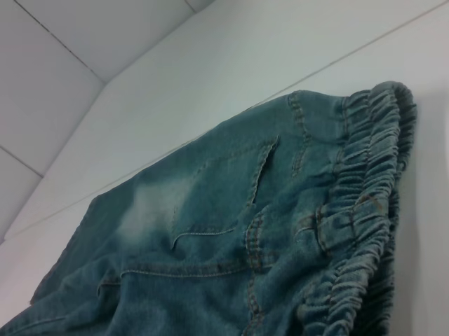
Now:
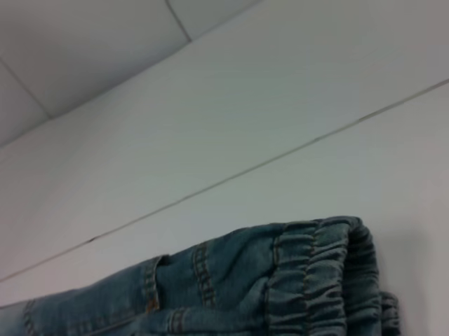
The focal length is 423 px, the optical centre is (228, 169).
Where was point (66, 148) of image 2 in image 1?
[210, 38]
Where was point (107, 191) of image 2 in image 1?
[252, 69]
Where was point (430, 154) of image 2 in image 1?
out of view
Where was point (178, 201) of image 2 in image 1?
[319, 69]
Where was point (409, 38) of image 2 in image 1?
out of view
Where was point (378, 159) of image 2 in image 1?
out of view
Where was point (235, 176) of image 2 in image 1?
[376, 39]
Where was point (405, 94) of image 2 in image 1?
out of view
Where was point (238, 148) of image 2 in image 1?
[380, 11]
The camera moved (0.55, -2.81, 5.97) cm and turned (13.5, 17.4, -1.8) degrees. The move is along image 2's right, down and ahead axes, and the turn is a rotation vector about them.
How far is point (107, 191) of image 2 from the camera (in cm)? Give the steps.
Same point in image 1: (252, 69)
Lens distortion: small
Without the rotation = (252, 69) rotated by (-13.5, -17.4, 1.8) degrees = (123, 169)
Parallax in y = 169 − 191 = -22 px
Pixels from centre = 169 − 169 = 0 px
Depth = (focal length × move down − pixels from centre × move ahead) ÷ parallax = (423 × (-2.81) − 0 × 5.97) ÷ (-22) = (-1188.63 − 0) ÷ (-22) = -1188.63 ÷ (-22) = 54.0 cm
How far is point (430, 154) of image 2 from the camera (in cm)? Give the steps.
Same point in image 1: out of view, so can't triangulate
Depth ≈ 30.3 cm
